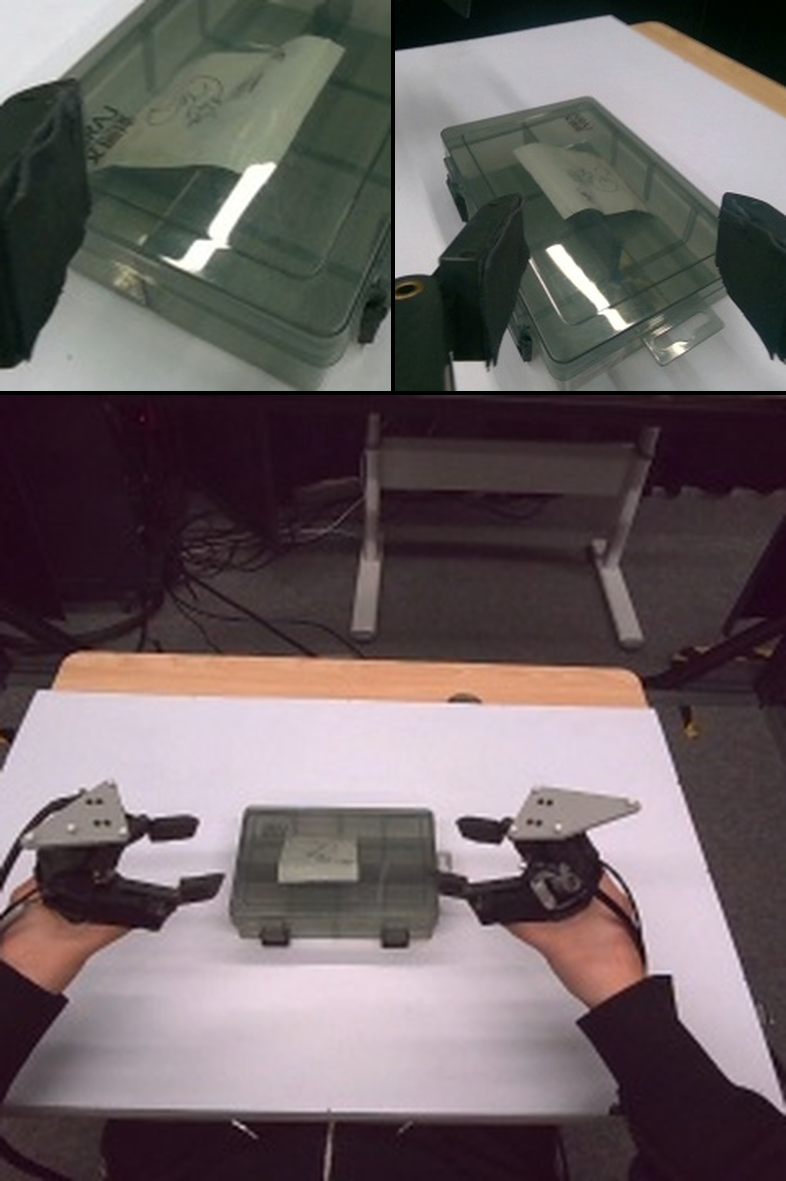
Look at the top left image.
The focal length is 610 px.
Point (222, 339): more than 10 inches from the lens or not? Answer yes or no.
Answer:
No
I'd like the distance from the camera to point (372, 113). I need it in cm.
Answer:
Point (372, 113) sits about 27.4 centimeters away.
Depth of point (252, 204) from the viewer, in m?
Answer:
Around 0.247 meters.
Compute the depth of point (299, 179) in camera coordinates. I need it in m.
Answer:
Looks like 0.253 meters.
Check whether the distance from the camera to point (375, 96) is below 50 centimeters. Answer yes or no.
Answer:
Yes
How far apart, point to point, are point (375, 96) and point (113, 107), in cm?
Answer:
12.2 centimeters
